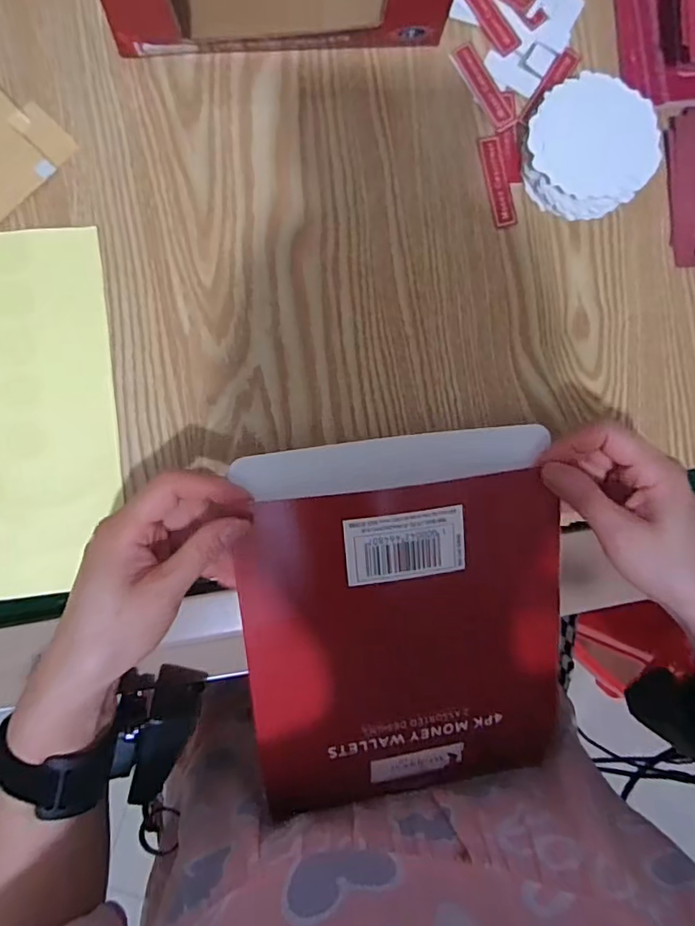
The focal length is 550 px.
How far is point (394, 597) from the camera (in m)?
0.317
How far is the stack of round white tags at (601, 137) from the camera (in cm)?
34.9
